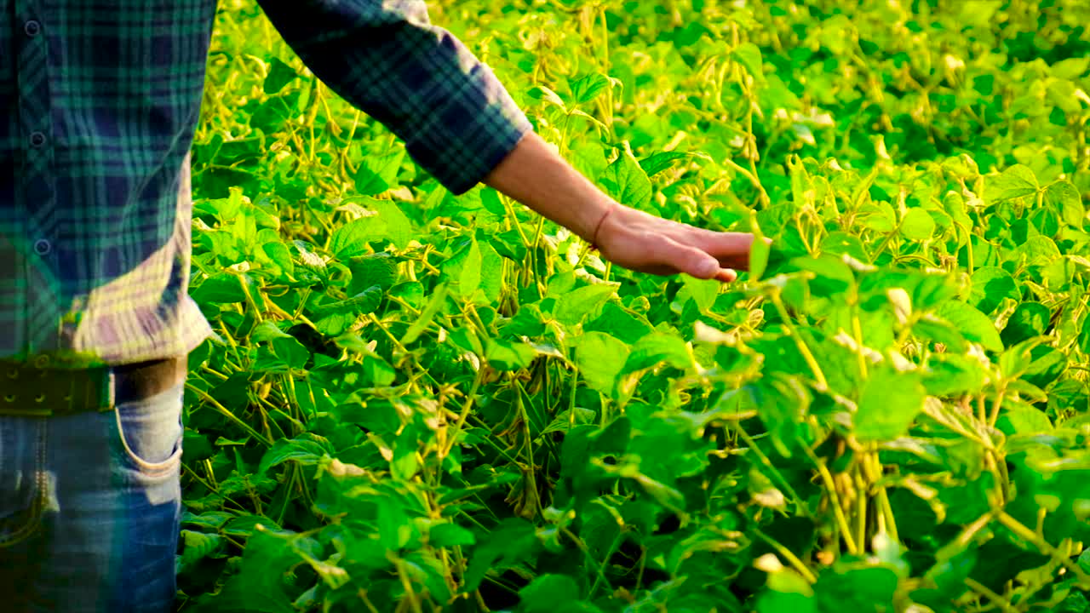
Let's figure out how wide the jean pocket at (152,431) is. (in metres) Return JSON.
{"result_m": 0.10}

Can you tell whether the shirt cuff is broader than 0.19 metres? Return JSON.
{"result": false}

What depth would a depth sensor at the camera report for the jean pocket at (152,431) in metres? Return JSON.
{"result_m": 2.46}

